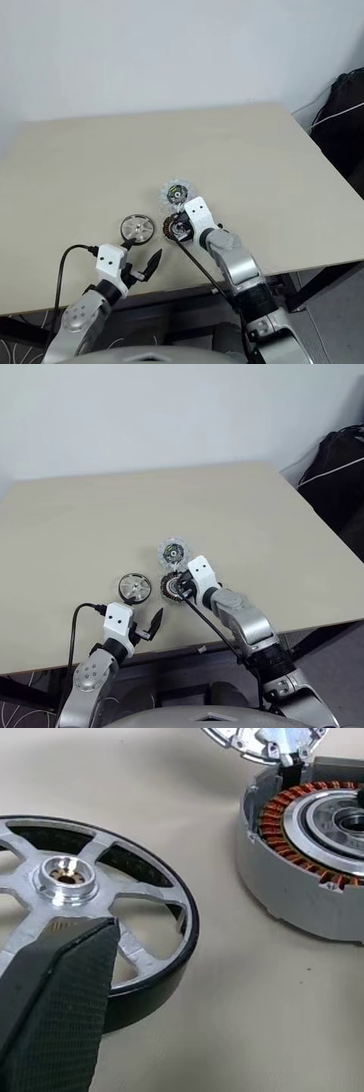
Measured in 3D, the distance from the point at (335,789) to the point at (174,1011) is 11.8cm.
Looking at the motor housing at (362,860) and the spoked rotor at (43,910), the camera sits closer to the spoked rotor.
The camera sees the point at (15,966) at a depth of 7.7cm.
Of the point at (134,763) and the point at (335,789), the lower depth value goes to the point at (335,789).
For the point at (351,1090) versus the point at (278,903), closer to the camera is the point at (351,1090).
Straight-line distance, the spoked rotor at (43,910) to the motor housing at (362,860): 10.6cm.
Measured from the camera, the point at (13,1023) is 6.6cm away.
Measured point to point, the point at (278,903) and the point at (13,1023) are 11.5cm apart.
